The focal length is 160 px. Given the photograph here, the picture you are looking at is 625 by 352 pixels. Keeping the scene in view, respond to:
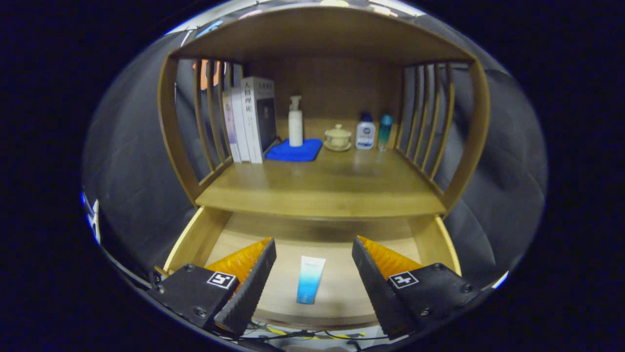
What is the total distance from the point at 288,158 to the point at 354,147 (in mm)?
240

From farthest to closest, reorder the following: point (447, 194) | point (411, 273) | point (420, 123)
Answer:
point (420, 123), point (447, 194), point (411, 273)

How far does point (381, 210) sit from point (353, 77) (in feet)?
1.49

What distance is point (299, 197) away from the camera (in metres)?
0.29

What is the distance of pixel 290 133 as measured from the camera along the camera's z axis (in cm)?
47.9

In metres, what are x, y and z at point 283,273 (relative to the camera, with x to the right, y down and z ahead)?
(-0.071, 0.230, 0.269)

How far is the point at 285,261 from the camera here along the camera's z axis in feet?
0.97

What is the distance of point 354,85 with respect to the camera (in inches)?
16.16

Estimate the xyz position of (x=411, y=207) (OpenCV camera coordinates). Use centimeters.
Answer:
(17.6, 6.2, 25.2)

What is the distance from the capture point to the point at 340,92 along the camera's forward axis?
1.413 feet

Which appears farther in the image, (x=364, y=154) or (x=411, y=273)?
(x=364, y=154)

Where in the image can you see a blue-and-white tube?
(310, 279)

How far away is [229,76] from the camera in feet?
0.98

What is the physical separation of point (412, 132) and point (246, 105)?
1.533 feet

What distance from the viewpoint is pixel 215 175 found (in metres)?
0.34

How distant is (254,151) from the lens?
1.326ft

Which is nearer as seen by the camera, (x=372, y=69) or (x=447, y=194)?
(x=447, y=194)

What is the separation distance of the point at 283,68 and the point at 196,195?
0.49 m
